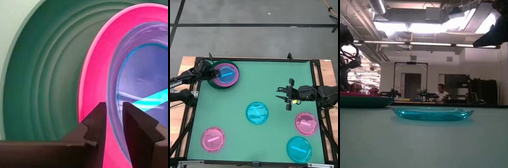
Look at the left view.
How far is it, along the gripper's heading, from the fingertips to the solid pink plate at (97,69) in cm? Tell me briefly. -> About 3.5 cm.
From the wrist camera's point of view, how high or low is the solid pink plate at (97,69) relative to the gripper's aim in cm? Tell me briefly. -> Should be 1.8 cm up.
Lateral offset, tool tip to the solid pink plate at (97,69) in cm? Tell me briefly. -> About 1.1 cm to the left, I think.
